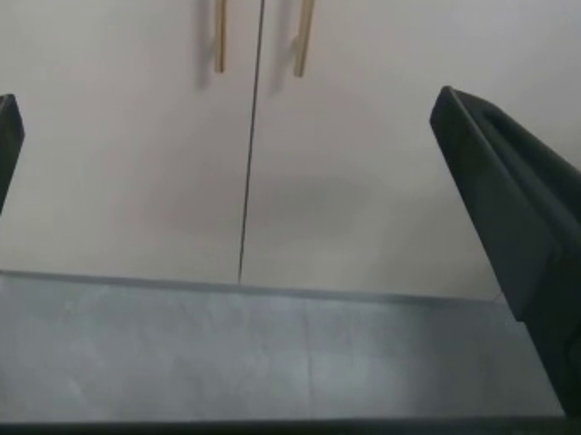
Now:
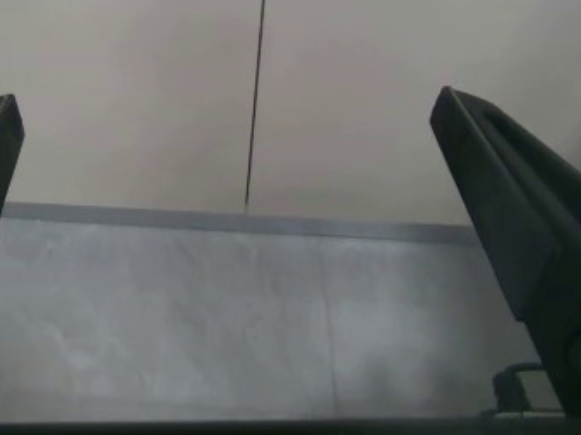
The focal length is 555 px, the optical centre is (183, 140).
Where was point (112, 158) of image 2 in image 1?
[123, 242]
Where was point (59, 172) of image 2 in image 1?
[77, 251]
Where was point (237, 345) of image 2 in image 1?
[231, 398]
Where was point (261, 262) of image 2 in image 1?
[252, 322]
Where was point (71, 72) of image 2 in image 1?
[90, 181]
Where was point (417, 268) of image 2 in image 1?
[388, 326]
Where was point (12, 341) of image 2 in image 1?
[37, 396]
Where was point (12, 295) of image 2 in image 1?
[36, 353]
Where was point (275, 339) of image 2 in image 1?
[264, 393]
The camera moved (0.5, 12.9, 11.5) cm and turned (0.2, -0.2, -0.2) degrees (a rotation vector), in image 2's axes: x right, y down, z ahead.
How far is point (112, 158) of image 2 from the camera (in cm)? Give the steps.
In image 1: (123, 242)
Lens distortion: small
With the camera's turn undone = (123, 242) rotated by (-0.2, 0.2, 0.2) degrees = (125, 244)
Disparity in y = 244 − 158 = 86 px
Pixels from centre = 244 − 140 = 104 px
Depth = (focal length × move down − pixels from centre × move ahead) / disparity = (555 × 12.9 − 104 × 11.5) / 86 = (7159.5 − 1196) / 86 = 5963.5 / 86 = 69.3 cm
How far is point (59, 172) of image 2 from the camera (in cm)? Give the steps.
In image 1: (77, 251)
Lens distortion: small
With the camera's turn undone = (77, 251) rotated by (-0.2, 0.2, 0.2) degrees = (79, 253)
Disparity in y = 253 − 172 = 81 px
Pixels from centre = 253 − 140 = 113 px
Depth = (focal length × move down − pixels from centre × move ahead) / disparity = (555 × 12.9 − 113 × 11.5) / 81 = (7159.5 − 1299.5) / 81 = 5860 / 81 = 72.3 cm
